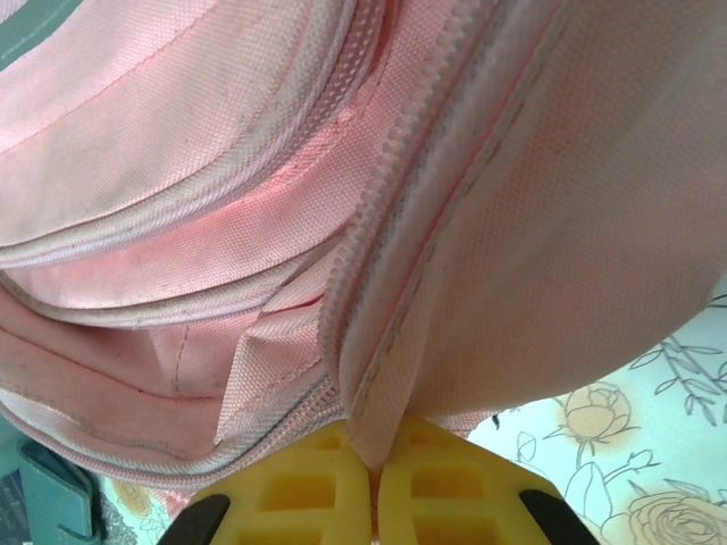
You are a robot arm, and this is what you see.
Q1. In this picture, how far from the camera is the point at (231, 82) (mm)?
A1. Estimated at 110 mm.

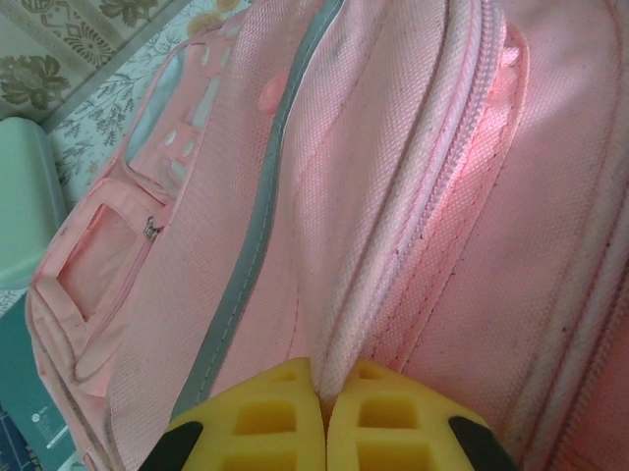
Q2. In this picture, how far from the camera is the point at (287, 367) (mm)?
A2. Estimated at 83 mm.

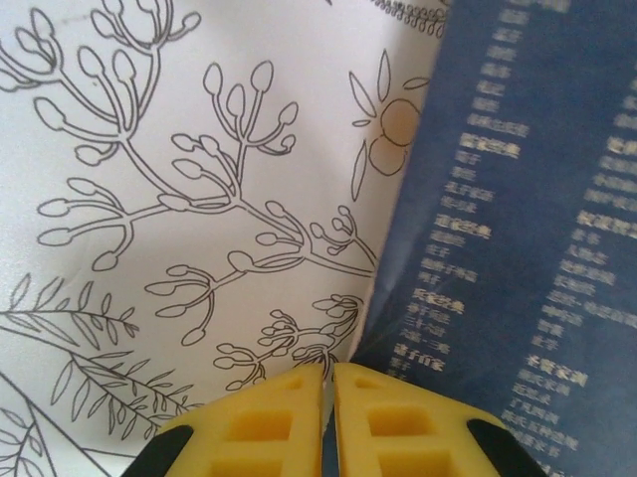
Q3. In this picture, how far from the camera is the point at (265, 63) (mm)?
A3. Estimated at 76 mm.

